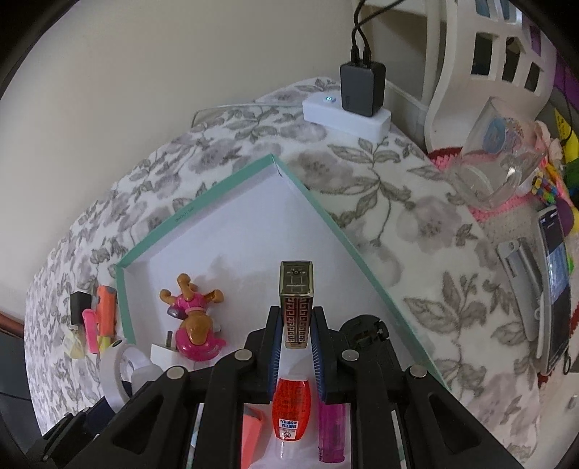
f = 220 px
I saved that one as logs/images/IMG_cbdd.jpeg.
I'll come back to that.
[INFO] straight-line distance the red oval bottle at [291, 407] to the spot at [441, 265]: 6.6 in
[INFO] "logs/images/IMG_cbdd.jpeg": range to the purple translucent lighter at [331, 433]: 4.9 in
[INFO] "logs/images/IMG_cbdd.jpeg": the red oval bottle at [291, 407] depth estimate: 5.1 in
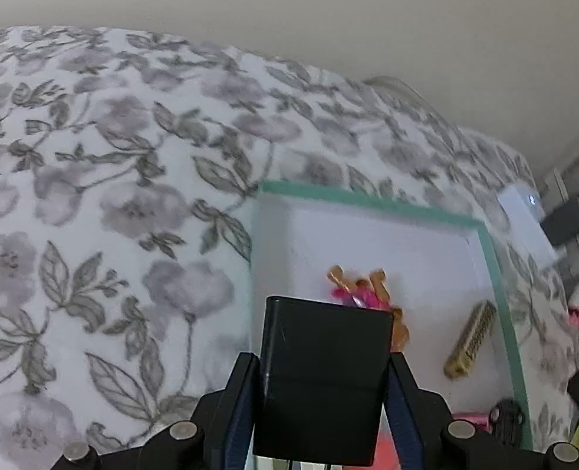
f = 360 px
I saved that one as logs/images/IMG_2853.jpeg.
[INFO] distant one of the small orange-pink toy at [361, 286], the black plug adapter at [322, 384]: The small orange-pink toy
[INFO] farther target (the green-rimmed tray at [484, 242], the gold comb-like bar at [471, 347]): The green-rimmed tray
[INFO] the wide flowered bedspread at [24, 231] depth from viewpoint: 9.7 in
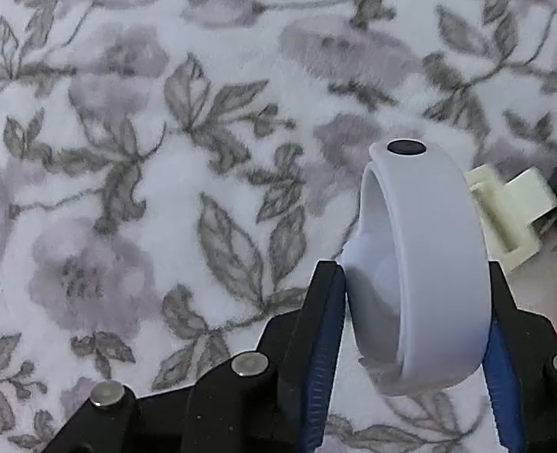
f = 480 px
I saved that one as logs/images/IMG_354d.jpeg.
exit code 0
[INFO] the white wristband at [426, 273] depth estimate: 3.3 in
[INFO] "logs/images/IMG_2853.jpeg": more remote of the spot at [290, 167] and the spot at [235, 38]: The spot at [235, 38]
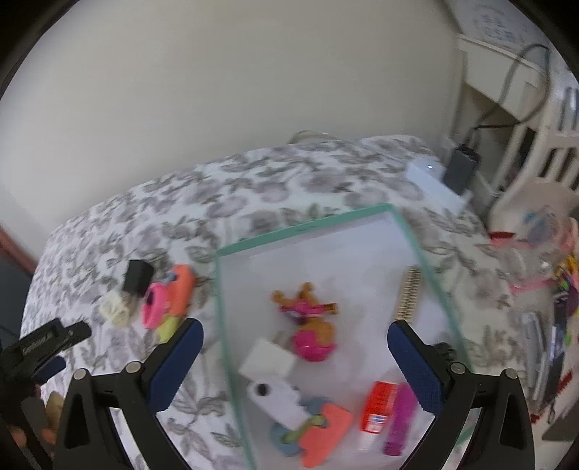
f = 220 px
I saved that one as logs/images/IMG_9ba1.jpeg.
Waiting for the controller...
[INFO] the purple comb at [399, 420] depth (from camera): 5.9 in
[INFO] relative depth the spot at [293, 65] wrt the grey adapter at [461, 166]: 3.0 in
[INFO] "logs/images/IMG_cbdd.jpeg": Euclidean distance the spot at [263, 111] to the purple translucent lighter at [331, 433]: 16.4 in
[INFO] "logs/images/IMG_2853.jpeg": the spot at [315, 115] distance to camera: 15.7 in
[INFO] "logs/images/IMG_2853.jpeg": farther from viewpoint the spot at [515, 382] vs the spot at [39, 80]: The spot at [39, 80]
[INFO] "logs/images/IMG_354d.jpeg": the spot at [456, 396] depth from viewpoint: 8.2 in
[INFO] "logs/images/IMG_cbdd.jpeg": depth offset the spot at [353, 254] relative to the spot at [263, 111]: -5.7 in
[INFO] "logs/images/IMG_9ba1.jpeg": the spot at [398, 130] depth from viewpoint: 16.0 in
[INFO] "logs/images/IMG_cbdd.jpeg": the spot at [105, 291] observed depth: 8.3 in
